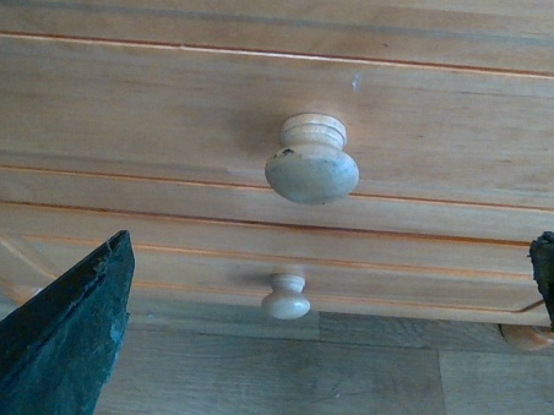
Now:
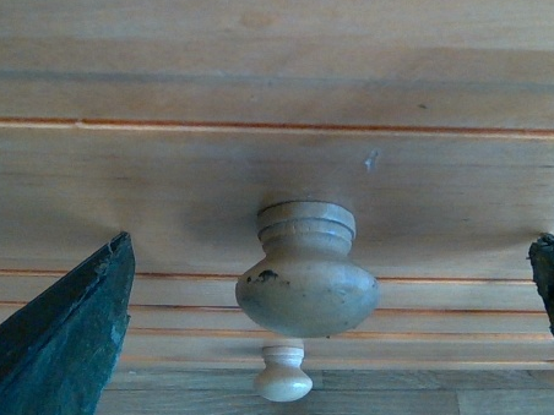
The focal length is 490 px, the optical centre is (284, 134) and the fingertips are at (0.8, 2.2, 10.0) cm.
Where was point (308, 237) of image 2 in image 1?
[314, 135]
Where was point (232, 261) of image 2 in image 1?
[258, 168]
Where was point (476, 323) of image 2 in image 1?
[444, 254]
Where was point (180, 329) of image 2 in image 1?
[208, 250]
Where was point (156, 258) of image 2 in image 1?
[204, 164]
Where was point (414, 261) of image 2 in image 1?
[388, 176]
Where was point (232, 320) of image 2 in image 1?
[250, 238]
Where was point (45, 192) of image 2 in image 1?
[147, 98]
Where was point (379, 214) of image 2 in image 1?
[361, 128]
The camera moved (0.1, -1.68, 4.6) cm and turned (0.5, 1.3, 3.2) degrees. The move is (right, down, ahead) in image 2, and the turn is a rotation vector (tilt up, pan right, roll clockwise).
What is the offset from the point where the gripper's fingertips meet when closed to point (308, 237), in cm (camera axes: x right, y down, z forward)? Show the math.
Same point in image 1: (314, 135)
Lens distortion: small
With the camera's turn undone = (314, 135) rotated by (-0.5, -1.3, -3.2) degrees = (303, 138)
Disparity in y = 138 - 237 = -99 px
Pixels from centre = 138 - 134 = 4 px
Depth = (focal length * move down - pixels from centre * move ahead) / disparity = (490 * (-1.68) - 4 * 4.6) / (-99) = (-823.2 - 18.4) / (-99) = -841.6 / (-99) = 8.5 cm
Right of the camera = (x - centre x) * depth / focal length = (308 - 284) * 8.5 / 490 = 0.4 cm
Down from the camera = (y - centre y) * depth / focal length = (237 - 134) * 8.5 / 490 = 1.8 cm
From the fingertips = (right, down, depth) - fingertips = (0.4, 1.8, 8.5) - (0.8, 2.2, 10.0) = (-0.4, -0.4, -1.5) cm
If I closed now, would that point be between the fingertips? maybe
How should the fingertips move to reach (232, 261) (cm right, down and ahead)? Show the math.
Same point in image 1: (258, 168)
Lens distortion: small
With the camera's turn undone = (258, 168) rotated by (-0.5, -1.3, -3.2) degrees = (249, 174)
Disparity in y = 174 - 261 = -87 px
Pixels from centre = 174 - 134 = 40 px
Depth = (focal length * move down - pixels from centre * move ahead) / disparity = (490 * (-1.68) - 40 * 4.6) / (-87) = (-823.2 - 184) / (-87) = -1007.2 / (-87) = 11.6 cm
Right of the camera = (x - centre x) * depth / focal length = (232 - 284) * 11.6 / 490 = -1.2 cm
Down from the camera = (y - centre y) * depth / focal length = (261 - 134) * 11.6 / 490 = 3.0 cm
From the fingertips = (right, down, depth) - fingertips = (-1.2, 3.0, 11.6) - (0.8, 2.2, 10.0) = (-2.0, 0.8, 1.6) cm
If I closed now, would that point be between the fingertips? maybe
